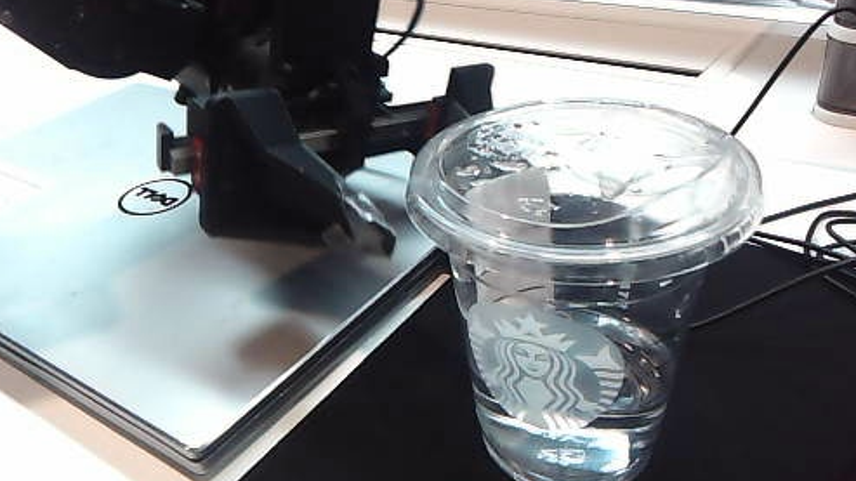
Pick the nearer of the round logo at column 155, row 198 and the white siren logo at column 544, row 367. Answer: That's the white siren logo.
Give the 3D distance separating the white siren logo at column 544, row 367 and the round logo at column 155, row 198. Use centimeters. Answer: About 27.2 centimeters, straight-line.
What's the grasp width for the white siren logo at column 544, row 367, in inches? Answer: That'd be about 1.7 inches.
